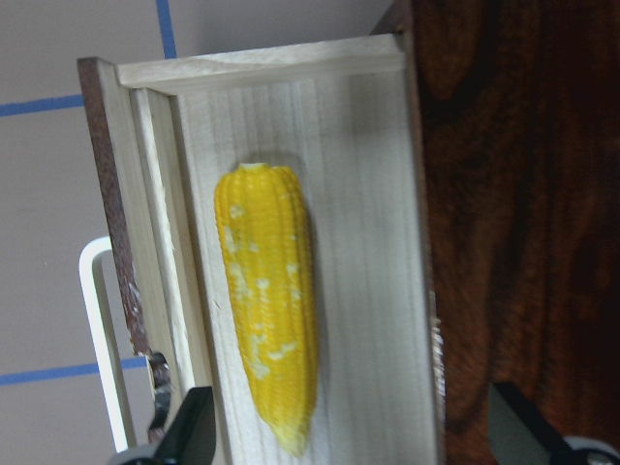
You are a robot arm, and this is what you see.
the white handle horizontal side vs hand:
left
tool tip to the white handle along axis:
3 inches
